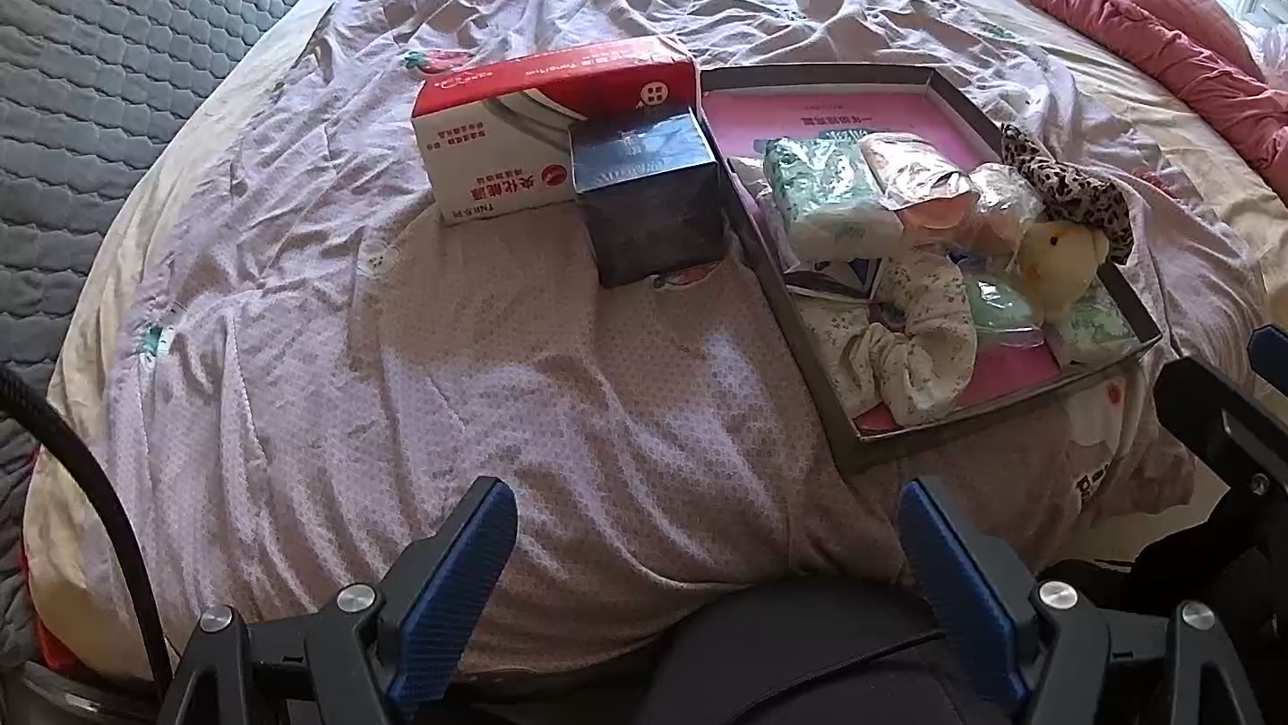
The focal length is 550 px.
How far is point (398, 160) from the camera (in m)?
0.358
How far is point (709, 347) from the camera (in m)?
0.273
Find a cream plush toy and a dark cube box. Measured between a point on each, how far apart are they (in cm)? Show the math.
Cream plush toy: at (1057, 258), depth ≈ 24.9 cm
Dark cube box: at (644, 168), depth ≈ 26.4 cm
Offset across the image ≈ 22.1 cm
Depth offset = 26.4 − 24.9 = 1.5 cm
Straight-line distance = √(offset across the image² + depth offset²) = √(22.1² + 1.5²) = 22.2 cm
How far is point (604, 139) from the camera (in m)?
0.285
